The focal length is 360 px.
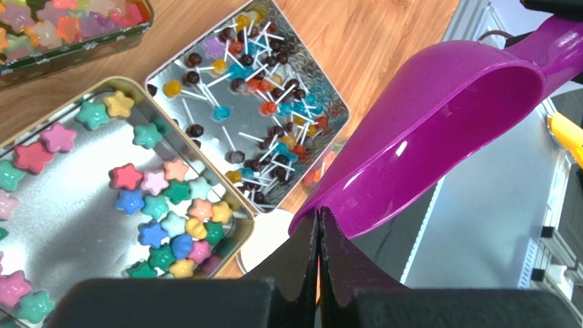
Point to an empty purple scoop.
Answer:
(436, 124)

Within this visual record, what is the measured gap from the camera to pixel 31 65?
280 mm

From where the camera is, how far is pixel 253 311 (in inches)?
1.29

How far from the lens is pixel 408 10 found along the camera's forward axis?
1.914 feet

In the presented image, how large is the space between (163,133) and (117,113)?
43 millimetres

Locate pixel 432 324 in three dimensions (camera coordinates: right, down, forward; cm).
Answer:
(1.2, 1.4, 3.0)

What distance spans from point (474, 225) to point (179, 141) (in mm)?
550

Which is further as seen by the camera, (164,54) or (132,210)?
(164,54)

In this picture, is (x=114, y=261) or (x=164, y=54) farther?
(x=164, y=54)

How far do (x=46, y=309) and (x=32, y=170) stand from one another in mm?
111

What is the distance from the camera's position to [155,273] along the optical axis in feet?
1.11

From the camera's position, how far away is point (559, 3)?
14.1 cm

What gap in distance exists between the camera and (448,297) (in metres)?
0.03

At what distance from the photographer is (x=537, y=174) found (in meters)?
0.80

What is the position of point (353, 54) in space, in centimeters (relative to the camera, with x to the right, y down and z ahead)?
(8.9, -15.7, 51.0)

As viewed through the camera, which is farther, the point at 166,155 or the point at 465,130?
the point at 166,155

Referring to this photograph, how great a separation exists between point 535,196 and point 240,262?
73.6 cm

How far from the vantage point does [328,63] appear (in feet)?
1.59
